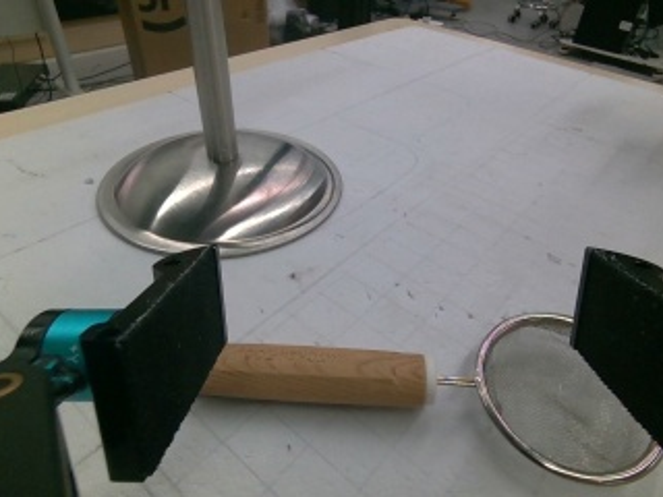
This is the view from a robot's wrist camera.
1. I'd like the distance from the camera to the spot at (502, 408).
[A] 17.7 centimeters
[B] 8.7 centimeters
[A] 17.7 centimeters
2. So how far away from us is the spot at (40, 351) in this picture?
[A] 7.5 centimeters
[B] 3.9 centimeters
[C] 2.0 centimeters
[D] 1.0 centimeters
[A] 7.5 centimeters
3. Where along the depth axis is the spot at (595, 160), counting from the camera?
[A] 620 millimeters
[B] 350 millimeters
[B] 350 millimeters
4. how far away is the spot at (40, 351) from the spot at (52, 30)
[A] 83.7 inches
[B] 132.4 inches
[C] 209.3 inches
[A] 83.7 inches
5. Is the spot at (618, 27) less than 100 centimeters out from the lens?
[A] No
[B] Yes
[A] No
